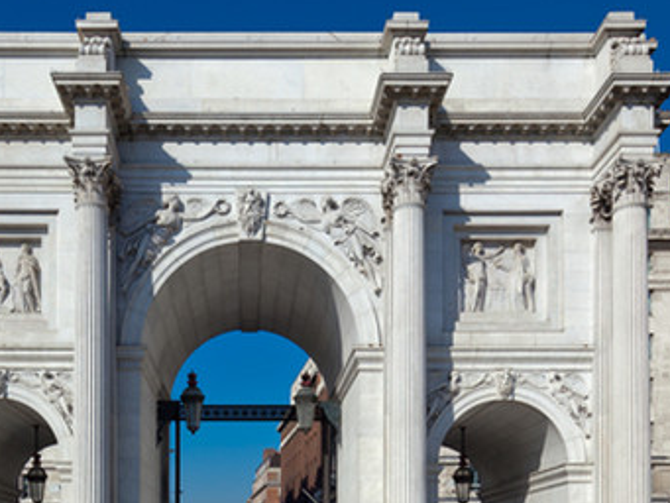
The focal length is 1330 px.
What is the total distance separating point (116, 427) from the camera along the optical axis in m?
28.0

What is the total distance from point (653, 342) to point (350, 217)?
4859 centimetres

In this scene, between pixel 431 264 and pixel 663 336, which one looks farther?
pixel 663 336

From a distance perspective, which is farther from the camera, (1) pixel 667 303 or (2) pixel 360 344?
(1) pixel 667 303

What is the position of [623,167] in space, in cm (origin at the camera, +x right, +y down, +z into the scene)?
(576, -167, 2702)

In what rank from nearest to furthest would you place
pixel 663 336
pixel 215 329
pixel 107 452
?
pixel 107 452
pixel 215 329
pixel 663 336

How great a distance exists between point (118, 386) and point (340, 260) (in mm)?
5480

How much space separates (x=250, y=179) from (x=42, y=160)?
14.9ft

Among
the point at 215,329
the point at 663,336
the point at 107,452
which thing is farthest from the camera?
the point at 663,336

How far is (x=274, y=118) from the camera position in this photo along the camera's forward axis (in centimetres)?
2839

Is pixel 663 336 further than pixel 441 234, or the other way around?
pixel 663 336

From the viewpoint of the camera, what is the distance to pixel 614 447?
26.8 m

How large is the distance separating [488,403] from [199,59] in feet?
32.0

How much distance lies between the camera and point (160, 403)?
32.7 meters

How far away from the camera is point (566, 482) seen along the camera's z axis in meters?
27.9

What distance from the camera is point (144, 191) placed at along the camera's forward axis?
2856 centimetres

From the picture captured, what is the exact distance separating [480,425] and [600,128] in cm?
731

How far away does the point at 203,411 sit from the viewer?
109 ft

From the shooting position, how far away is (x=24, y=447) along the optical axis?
33.5 m

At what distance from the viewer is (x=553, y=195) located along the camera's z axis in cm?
2891

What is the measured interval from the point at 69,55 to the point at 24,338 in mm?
6338

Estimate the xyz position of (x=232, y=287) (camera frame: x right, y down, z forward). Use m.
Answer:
(-2.51, 0.89, 32.43)

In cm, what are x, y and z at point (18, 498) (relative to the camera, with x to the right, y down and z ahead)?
(-844, 659, 3491)
